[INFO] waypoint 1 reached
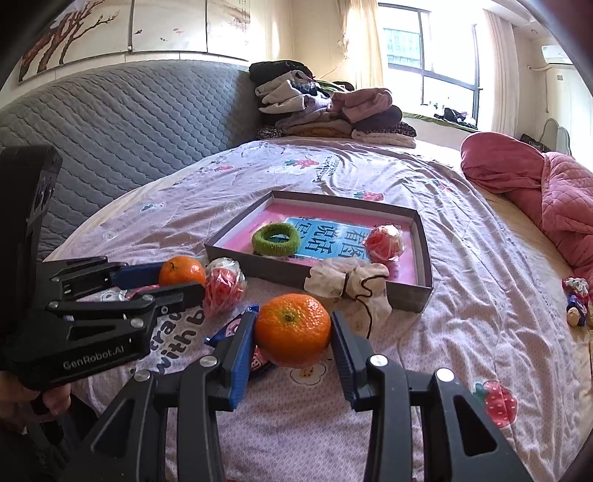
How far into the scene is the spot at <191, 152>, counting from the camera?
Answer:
88.8 centimetres
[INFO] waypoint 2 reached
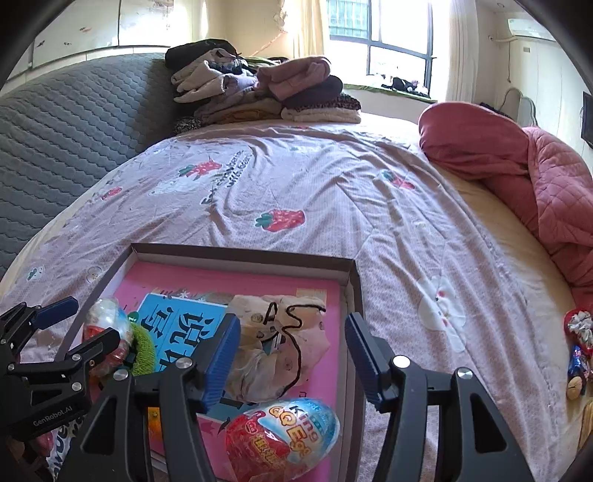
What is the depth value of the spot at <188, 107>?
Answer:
95.5 centimetres
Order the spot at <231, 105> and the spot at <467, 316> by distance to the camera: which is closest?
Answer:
The spot at <467, 316>
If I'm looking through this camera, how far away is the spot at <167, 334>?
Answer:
19.5 centimetres
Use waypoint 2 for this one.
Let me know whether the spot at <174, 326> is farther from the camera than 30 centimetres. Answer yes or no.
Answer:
No
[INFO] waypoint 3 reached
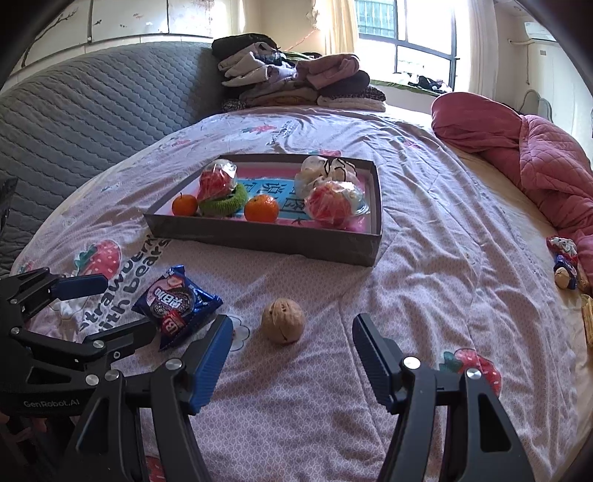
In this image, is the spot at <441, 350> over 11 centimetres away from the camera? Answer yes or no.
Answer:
Yes
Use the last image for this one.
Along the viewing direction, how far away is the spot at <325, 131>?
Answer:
58.8 centimetres
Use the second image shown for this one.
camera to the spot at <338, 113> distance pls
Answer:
89.6 centimetres
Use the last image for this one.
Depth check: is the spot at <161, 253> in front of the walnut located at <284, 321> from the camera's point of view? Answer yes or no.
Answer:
No
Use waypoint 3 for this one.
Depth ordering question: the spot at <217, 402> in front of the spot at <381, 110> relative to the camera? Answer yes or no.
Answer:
Yes
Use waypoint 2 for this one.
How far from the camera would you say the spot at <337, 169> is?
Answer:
44.7 centimetres
